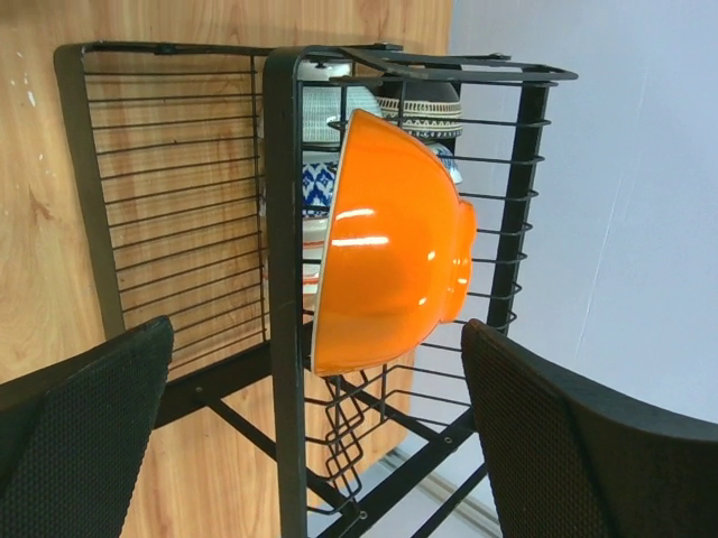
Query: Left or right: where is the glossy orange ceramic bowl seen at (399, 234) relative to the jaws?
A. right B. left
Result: A
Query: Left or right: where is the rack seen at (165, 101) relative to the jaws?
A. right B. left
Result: B
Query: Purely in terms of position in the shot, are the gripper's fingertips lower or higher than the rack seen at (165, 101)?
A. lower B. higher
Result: A
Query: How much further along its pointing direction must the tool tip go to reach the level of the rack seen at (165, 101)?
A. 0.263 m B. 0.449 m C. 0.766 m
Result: A
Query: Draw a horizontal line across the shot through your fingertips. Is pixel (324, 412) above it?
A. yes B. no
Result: B
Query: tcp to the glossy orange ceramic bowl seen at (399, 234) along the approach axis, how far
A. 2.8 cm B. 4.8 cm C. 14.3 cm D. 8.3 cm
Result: B
